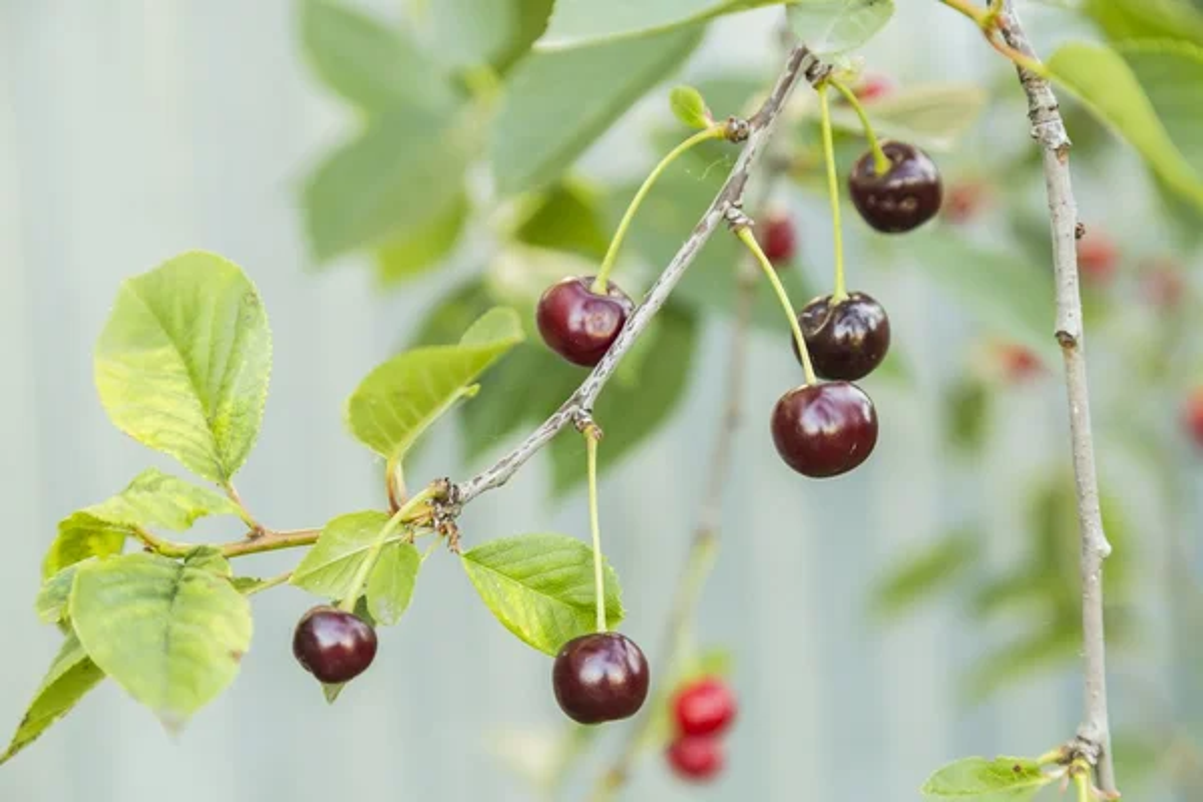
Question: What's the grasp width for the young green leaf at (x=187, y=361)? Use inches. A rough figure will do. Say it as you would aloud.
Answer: one inch

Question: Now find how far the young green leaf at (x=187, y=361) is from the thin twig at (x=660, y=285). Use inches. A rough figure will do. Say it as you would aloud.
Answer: three inches

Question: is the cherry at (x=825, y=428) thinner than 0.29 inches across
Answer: no

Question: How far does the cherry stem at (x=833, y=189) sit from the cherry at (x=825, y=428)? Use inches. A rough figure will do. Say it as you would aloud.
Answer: two inches

